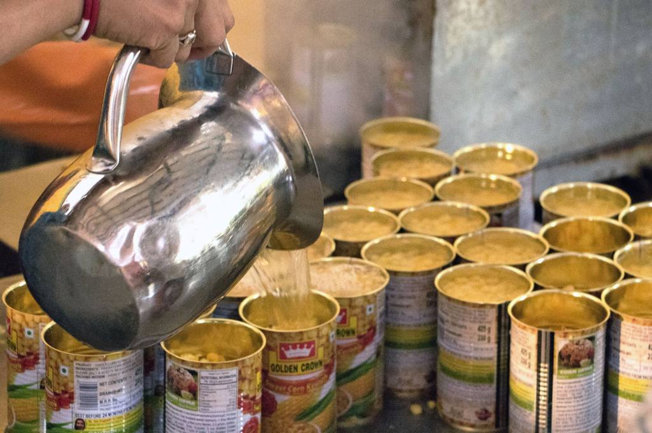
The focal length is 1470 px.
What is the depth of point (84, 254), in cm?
90.3
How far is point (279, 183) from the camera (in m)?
1.010
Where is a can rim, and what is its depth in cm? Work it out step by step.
Location: (219, 320)
Edge pixels: (162, 347), (263, 335)
Size in pixels = √((263 − 162)² + (347 − 335)²) = 102 px
Physical size ≈ 7.7 cm
Depth = focal length × physical size ÷ size in pixels = 1470 × 7.7 ÷ 102 = 111.0 cm
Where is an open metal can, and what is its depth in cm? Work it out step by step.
Location: (356, 333)
Edge pixels: (349, 258), (362, 424)
Size in pixels = √((362 − 349)² + (424 − 258)²) = 167 px
Physical size ≈ 13.5 cm
Depth = focal length × physical size ÷ size in pixels = 1470 × 13.5 ÷ 167 = 118.8 cm
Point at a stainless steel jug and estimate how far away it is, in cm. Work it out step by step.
Location: (170, 203)
Edge pixels: (50, 315), (282, 99)
Size in pixels = √((282 − 50)² + (315 − 99)²) = 317 px
Physical size ≈ 20.3 cm
Depth = focal length × physical size ÷ size in pixels = 1470 × 20.3 ÷ 317 = 94.1 cm
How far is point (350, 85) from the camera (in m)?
1.652
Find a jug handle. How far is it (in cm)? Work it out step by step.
Location: (118, 103)
Edge pixels: (88, 163), (225, 41)
Size in pixels = √((225 − 88)² + (163 − 41)²) = 183 px
Physical size ≈ 11.6 cm
Depth = focal length × physical size ÷ size in pixels = 1470 × 11.6 ÷ 183 = 93.2 cm
